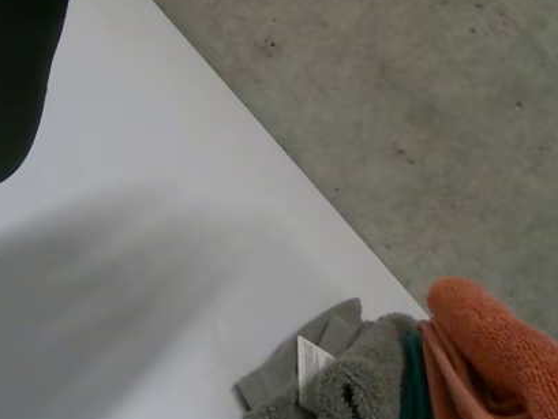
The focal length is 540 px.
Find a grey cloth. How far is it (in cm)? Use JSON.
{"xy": [354, 396], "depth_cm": 27.5}
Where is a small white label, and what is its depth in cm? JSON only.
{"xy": [314, 356], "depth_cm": 32.7}
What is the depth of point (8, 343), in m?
0.211
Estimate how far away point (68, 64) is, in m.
0.394
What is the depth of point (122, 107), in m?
0.415
